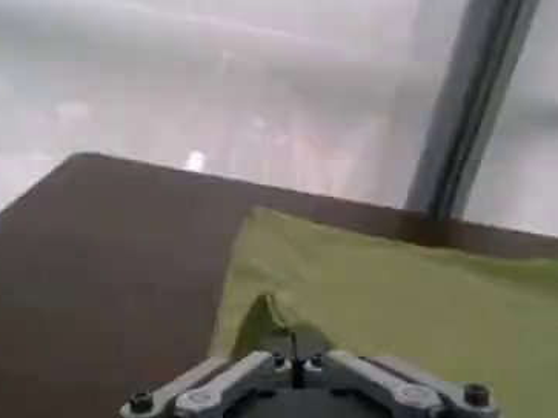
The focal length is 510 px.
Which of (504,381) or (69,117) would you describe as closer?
(504,381)

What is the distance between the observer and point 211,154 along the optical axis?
83.3 cm

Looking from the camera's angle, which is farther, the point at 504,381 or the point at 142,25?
the point at 142,25

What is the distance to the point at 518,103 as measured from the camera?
79.1cm

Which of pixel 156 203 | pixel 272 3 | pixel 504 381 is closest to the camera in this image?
pixel 504 381

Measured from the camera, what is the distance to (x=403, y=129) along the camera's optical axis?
2.672 ft

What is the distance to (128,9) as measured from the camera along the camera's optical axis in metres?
0.74

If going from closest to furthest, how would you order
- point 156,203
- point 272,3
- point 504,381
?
point 504,381
point 156,203
point 272,3

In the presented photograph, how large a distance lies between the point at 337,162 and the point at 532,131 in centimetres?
31.0

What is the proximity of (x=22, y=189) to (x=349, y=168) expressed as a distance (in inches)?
21.95

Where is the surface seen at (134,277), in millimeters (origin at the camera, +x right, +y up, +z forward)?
(-125, -59, 436)

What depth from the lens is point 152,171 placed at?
0.64m

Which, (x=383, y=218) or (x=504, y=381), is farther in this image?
(x=383, y=218)

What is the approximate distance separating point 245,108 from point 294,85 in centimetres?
8.5

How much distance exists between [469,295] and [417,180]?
1.282 ft

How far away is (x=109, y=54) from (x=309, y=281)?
51.1 cm

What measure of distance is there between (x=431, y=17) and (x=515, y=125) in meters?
0.22

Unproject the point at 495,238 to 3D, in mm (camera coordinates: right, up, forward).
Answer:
(256, -36, 602)

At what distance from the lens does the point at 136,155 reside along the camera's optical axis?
0.83 meters

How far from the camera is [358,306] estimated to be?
447 millimetres

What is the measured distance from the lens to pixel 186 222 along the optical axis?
53.4 cm

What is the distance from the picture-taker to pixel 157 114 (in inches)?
31.76

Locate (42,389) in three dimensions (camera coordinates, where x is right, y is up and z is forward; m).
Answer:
(-0.151, -0.115, 0.315)
